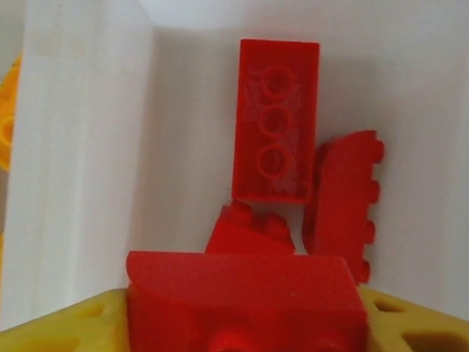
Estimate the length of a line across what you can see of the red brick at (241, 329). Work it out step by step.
Actual size ≈ 4.4 cm
Edge pixels: (129, 329), (366, 329)
Size in the image = 366 − 129 = 237 px
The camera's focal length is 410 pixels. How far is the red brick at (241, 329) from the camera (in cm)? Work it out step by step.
Distance from the camera = focal length × actual size / size in the image = 410 × 4.4 / 237 = 7.6 cm
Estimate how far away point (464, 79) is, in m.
0.11
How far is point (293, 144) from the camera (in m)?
0.16
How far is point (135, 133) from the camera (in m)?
0.16
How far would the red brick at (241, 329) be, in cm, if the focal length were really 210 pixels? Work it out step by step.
Distance from the camera = focal length × actual size / size in the image = 210 × 4.4 / 237 = 3.9 cm
